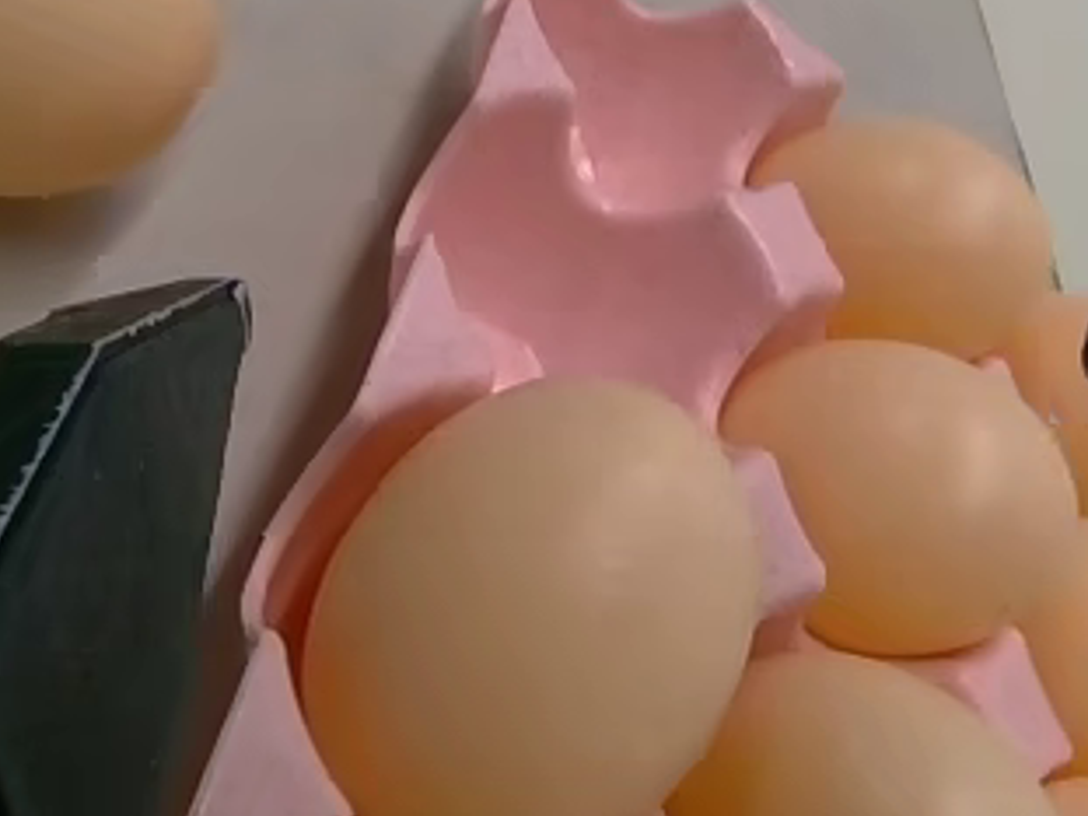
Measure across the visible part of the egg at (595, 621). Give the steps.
True size: about 4.2 cm
Edges: (313, 621), (757, 621)
Size in the image = 757 - 313 = 444 px
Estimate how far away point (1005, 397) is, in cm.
17.0
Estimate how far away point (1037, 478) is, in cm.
16.6
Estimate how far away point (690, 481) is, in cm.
12.8
